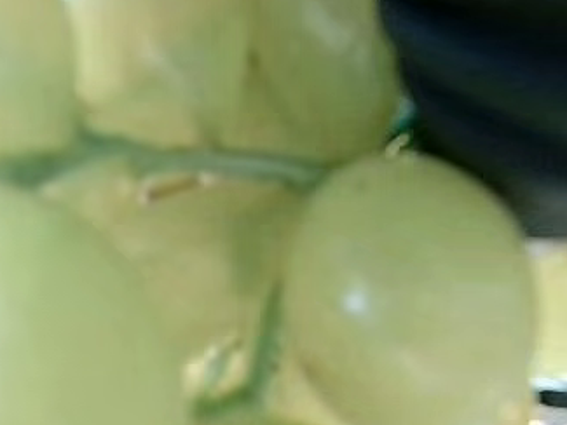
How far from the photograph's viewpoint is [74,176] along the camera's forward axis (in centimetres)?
6.5

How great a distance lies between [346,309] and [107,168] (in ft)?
0.114

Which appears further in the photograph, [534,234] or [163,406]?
[534,234]

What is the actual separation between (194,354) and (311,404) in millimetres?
18

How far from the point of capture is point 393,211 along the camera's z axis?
0.224 feet

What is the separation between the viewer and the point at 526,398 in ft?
0.243

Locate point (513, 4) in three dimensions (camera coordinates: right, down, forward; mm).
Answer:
(21, -20, 55)

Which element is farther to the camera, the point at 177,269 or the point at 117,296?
the point at 177,269

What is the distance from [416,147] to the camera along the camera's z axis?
75 millimetres

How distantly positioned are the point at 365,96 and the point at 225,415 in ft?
0.149

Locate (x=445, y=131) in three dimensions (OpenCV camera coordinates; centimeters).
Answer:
(1.9, -1.0, 6.9)

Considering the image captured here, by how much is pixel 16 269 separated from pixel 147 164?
27mm

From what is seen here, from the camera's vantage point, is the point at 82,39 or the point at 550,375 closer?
the point at 82,39

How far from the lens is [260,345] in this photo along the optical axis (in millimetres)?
79

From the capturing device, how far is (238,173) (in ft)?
0.250

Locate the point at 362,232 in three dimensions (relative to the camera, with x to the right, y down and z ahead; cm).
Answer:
(0.9, 0.3, 6.8)

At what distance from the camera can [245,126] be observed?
78mm

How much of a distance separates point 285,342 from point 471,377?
0.93 inches

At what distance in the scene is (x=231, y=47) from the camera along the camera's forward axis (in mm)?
74

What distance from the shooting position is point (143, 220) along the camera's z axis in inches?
2.85

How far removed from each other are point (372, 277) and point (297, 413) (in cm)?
2.4
